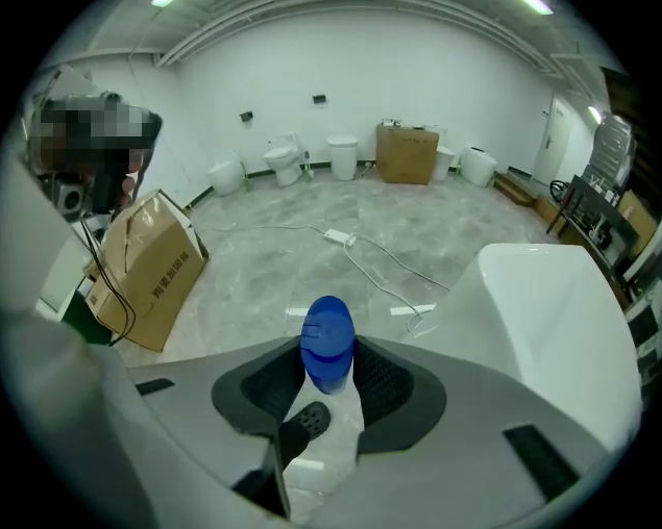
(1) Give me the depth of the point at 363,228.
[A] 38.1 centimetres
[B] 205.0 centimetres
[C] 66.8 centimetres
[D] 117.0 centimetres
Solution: [D]
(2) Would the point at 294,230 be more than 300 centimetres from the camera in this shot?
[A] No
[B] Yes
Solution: [A]
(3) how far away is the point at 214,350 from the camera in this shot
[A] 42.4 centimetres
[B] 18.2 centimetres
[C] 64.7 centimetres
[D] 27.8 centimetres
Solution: [C]
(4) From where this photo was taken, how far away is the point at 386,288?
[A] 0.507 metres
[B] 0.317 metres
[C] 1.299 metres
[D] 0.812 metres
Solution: [D]
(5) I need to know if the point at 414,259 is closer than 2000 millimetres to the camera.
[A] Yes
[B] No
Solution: [A]
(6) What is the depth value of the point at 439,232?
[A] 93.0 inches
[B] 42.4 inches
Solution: [B]
